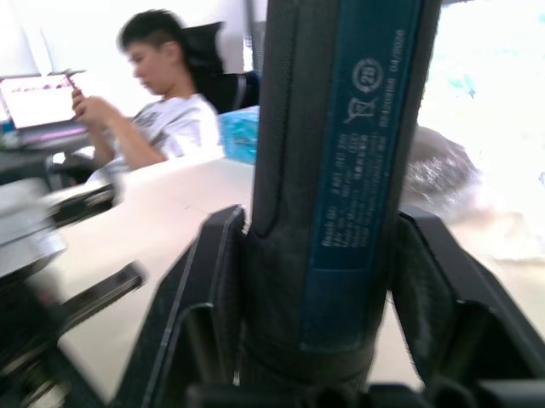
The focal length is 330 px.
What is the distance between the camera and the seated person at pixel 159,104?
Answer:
966 mm
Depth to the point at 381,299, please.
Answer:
76 mm
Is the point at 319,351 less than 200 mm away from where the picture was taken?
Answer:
Yes
